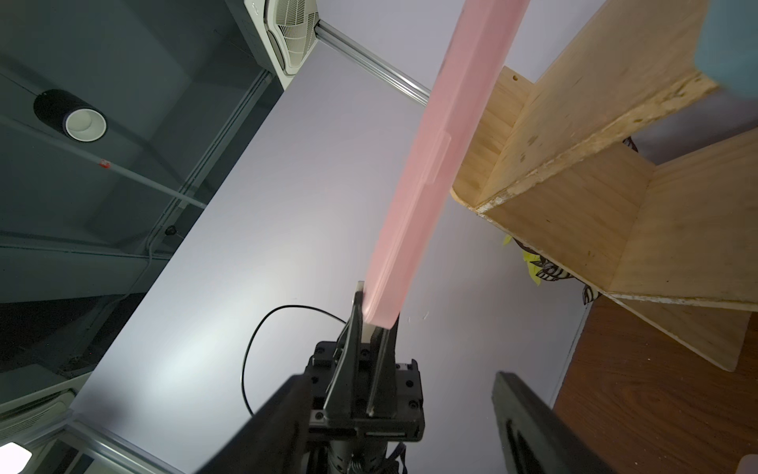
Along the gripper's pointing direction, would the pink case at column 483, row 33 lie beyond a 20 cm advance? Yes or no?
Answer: no
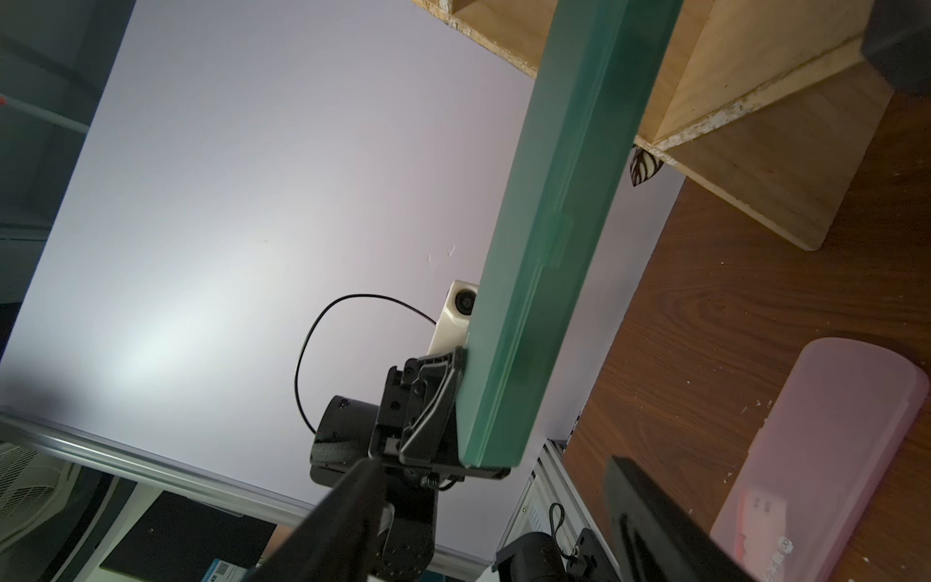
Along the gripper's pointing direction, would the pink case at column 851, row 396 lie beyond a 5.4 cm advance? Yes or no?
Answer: yes
